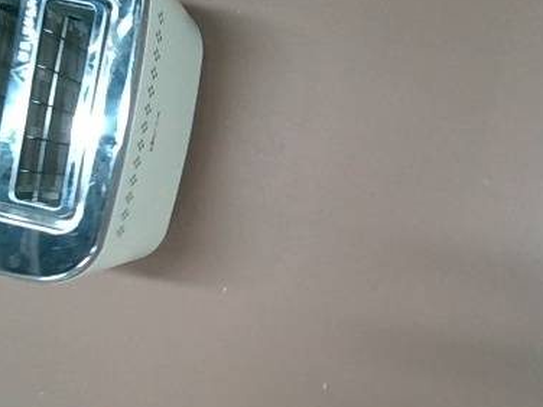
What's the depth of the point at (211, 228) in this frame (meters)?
0.565 m
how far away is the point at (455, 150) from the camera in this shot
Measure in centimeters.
53.8 cm
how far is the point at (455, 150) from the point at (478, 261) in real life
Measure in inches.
4.4 in
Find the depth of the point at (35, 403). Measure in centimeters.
58.8 cm
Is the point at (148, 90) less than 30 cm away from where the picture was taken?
nope
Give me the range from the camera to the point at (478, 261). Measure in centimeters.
53.5 cm
